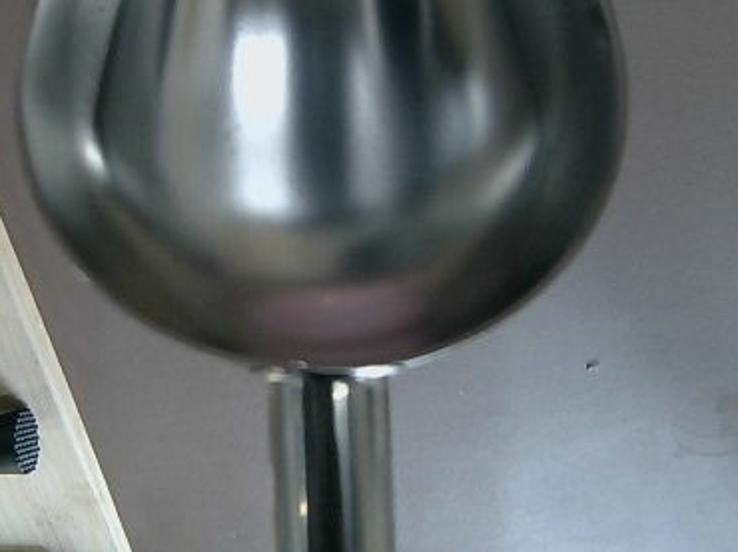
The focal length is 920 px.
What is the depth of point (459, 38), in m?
0.11
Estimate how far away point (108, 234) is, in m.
0.12
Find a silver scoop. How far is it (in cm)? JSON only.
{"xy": [322, 74], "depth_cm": 10.8}
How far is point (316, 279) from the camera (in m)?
0.11
